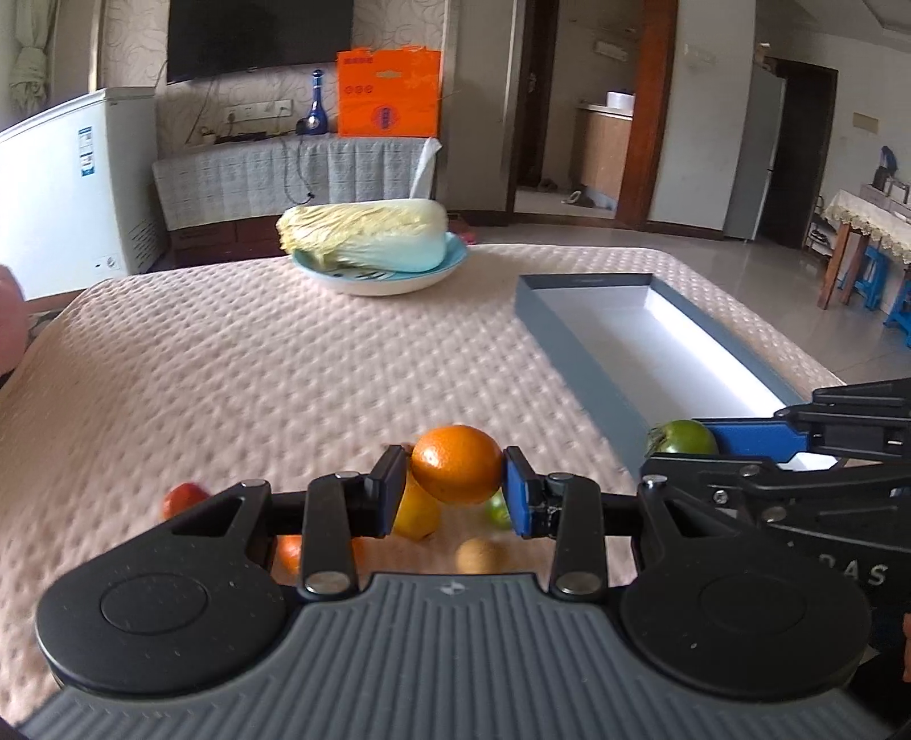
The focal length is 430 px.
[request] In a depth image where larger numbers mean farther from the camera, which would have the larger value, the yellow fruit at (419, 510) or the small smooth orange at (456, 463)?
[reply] The yellow fruit
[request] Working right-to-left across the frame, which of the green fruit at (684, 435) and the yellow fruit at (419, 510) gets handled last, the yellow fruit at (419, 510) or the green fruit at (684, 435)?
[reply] The yellow fruit
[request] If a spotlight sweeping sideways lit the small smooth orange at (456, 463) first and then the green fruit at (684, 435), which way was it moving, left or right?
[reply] Right
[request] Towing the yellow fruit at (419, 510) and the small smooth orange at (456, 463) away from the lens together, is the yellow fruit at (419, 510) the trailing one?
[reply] No
